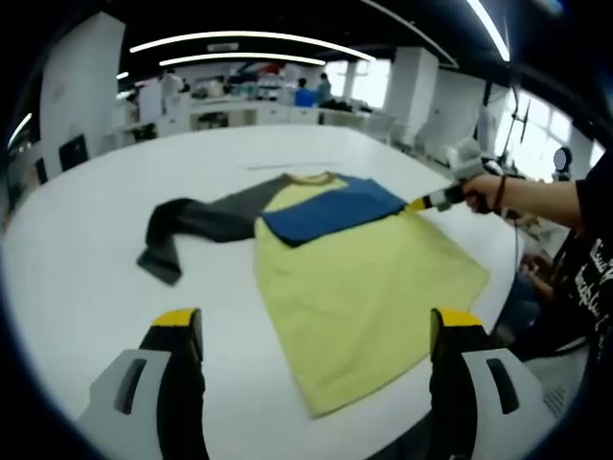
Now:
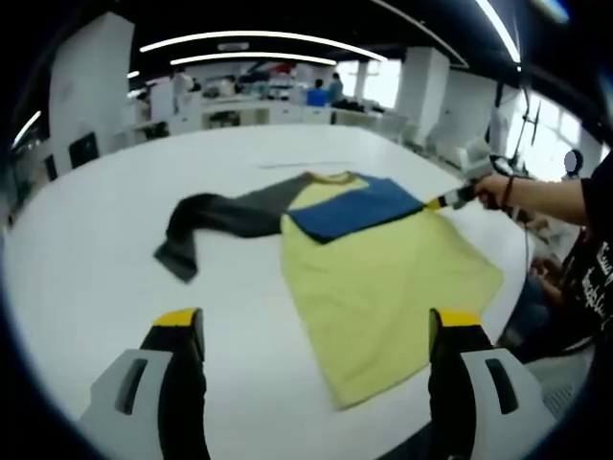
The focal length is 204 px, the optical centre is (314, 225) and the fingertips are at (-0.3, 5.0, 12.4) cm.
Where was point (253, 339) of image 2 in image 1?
[229, 344]
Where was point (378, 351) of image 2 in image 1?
[356, 356]
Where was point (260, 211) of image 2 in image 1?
[234, 215]
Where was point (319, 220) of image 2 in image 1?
[293, 223]
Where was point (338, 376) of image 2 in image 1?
[313, 382]
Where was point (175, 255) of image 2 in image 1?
[158, 260]
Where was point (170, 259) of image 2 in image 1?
[153, 264]
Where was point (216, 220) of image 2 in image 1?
[192, 225]
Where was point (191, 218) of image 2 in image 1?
[167, 223]
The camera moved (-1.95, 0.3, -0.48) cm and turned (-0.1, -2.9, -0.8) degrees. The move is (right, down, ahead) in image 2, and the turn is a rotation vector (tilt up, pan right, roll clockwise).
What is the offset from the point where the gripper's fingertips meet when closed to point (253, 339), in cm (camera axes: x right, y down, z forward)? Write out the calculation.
Same point in image 1: (229, 344)
Lens distortion: too large to triangulate
Depth by eye: about 17.0 cm
Right of the camera: about -6.0 cm
Down from the camera: about 11.1 cm
From the fingertips = (right, down, depth) - fingertips = (-6.0, 11.1, 17.0) - (-0.3, 5.0, 12.4) = (-5.7, 6.1, 4.6) cm
If I closed now, would that point be between the fingertips? no
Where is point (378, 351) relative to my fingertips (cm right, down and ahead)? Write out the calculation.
Same point in image 1: (356, 356)
Lens distortion: too large to triangulate
Depth by eye: about 17.0 cm
Right of the camera: about 6.5 cm
Down from the camera: about 12.7 cm
From the fingertips = (right, down, depth) - fingertips = (6.5, 12.7, 17.0) - (-0.3, 5.0, 12.4) = (6.8, 7.7, 4.6) cm
If I closed now, would that point be between the fingertips? no
